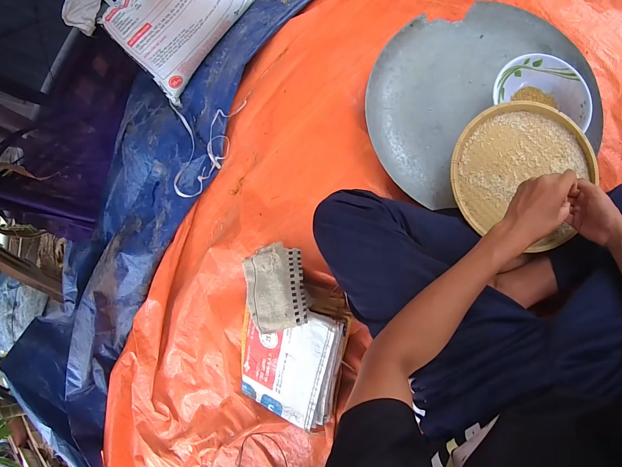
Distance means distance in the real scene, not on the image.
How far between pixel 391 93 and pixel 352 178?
0.200 meters

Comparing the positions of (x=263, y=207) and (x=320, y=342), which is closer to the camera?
(x=320, y=342)

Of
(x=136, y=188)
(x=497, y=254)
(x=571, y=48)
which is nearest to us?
(x=497, y=254)

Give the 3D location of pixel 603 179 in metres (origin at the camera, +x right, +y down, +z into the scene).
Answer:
(0.574, -0.107, 0.480)

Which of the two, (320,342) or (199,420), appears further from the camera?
(199,420)

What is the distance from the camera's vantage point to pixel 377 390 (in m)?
0.326

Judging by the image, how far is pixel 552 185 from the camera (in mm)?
348

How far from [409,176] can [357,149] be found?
13.5 centimetres

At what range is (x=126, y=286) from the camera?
0.933 m

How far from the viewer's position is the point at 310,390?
641mm

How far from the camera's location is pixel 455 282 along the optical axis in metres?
0.384

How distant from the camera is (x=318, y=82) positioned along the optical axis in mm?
762

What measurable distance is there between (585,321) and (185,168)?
981mm

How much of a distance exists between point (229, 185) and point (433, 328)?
0.684m

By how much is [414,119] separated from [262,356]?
61.1cm

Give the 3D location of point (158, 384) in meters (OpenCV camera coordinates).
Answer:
(-0.516, 0.469, 0.935)

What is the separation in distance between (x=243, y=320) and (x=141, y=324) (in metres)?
0.412

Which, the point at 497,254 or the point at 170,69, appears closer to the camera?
the point at 497,254

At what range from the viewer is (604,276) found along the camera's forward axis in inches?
14.01

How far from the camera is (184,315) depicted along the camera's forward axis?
0.876 m

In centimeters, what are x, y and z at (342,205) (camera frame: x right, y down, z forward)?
(4.9, -4.4, 52.8)

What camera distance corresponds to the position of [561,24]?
488 millimetres

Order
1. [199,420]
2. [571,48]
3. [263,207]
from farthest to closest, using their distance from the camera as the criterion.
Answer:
[199,420]
[263,207]
[571,48]
